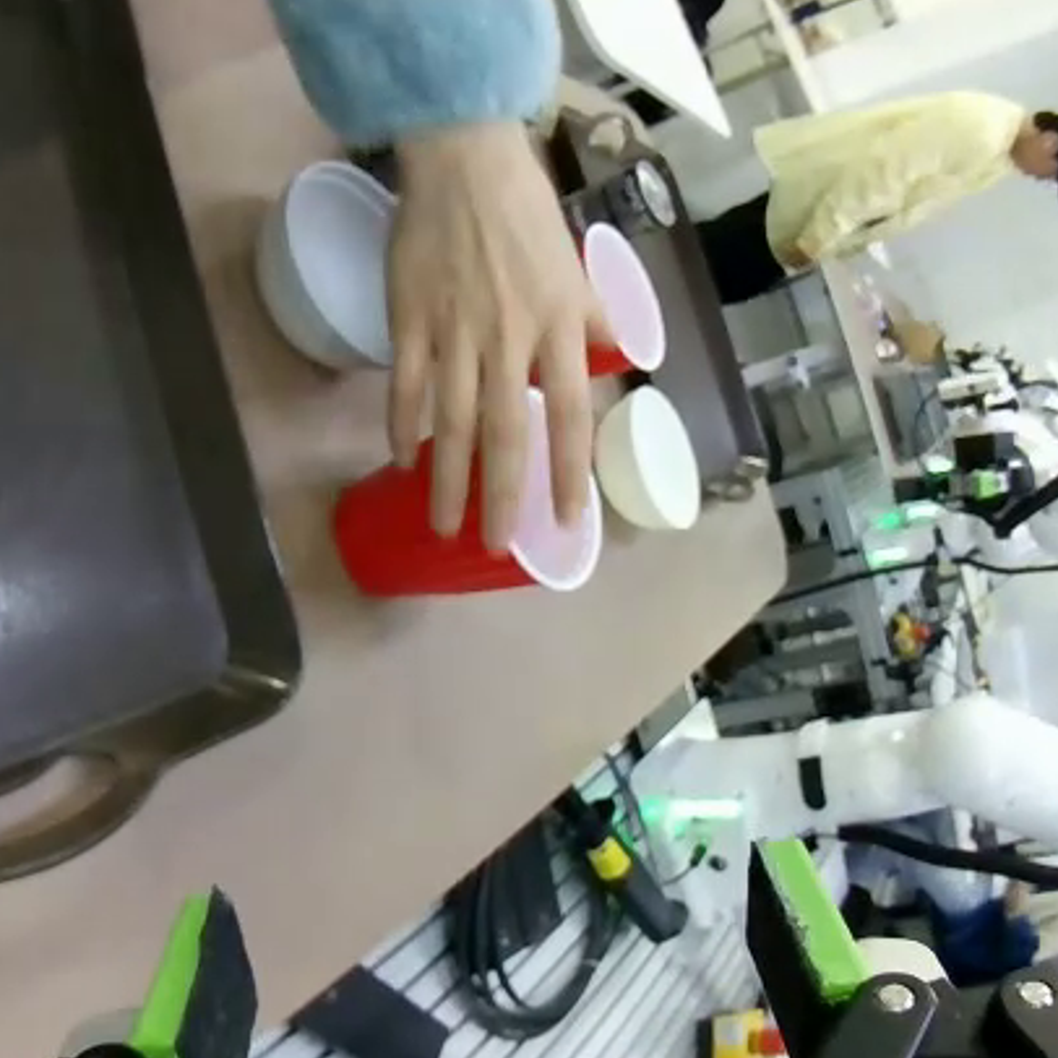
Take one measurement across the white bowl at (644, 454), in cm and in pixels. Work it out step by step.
Actual size ≈ 10.1 cm
Edge pixels: (634, 390), (656, 527)
Apparent size = √((656 − 634)² + (527 − 390)²) = 139 px
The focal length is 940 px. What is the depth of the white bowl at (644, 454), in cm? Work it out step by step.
Depth = focal length × actual size ÷ apparent size = 940 × 10.1 ÷ 139 = 68.3 cm
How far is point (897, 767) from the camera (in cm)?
83.2
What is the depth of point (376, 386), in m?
0.523
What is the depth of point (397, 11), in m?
0.322
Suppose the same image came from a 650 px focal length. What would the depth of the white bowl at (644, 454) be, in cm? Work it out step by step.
Depth = focal length × actual size ÷ apparent size = 650 × 10.1 ÷ 139 = 47.2 cm
